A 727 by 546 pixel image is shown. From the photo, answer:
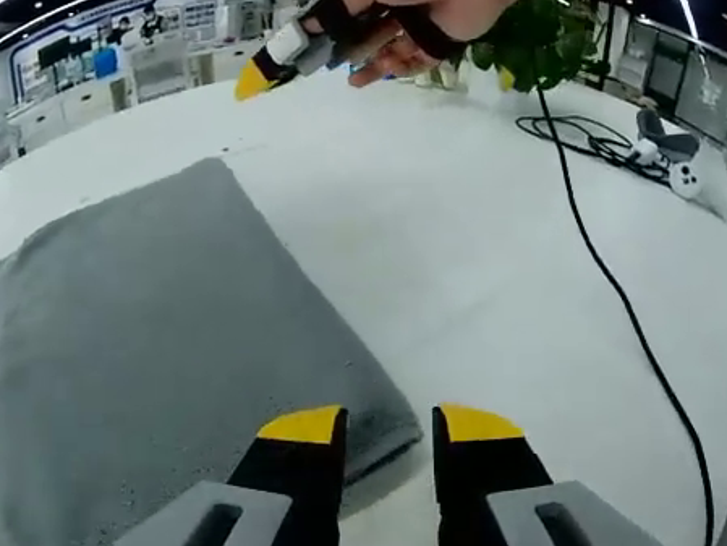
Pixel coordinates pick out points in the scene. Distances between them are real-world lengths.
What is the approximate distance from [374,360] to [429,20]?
21.5 centimetres

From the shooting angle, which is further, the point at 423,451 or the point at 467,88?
the point at 467,88

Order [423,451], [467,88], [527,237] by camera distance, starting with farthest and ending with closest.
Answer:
[467,88] > [527,237] > [423,451]

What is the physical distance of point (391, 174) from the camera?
342mm

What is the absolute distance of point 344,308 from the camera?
0.672ft

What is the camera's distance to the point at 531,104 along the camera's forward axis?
2.178 feet

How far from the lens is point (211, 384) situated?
0.162 m

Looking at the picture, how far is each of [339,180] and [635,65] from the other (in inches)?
286.52

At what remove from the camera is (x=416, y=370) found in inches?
6.79

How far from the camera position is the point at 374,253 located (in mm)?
245

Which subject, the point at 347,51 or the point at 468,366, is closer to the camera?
the point at 468,366

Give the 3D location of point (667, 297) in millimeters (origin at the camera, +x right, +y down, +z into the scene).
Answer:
(253, 26, 204)

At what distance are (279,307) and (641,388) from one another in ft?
0.755

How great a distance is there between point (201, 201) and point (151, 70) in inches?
94.36

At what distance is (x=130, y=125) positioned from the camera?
0.548 m

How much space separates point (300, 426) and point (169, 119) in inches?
26.52

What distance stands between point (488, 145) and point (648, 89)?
7031 mm

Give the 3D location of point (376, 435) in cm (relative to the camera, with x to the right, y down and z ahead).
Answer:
(0.4, 7.4, 14.4)

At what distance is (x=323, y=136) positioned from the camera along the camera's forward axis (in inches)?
16.69

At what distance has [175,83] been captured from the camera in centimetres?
190.5

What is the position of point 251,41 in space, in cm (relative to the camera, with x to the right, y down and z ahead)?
(-91.9, -173.4, 209.6)

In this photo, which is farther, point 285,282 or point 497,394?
point 285,282

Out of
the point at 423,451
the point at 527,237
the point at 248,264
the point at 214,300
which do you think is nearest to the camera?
the point at 423,451
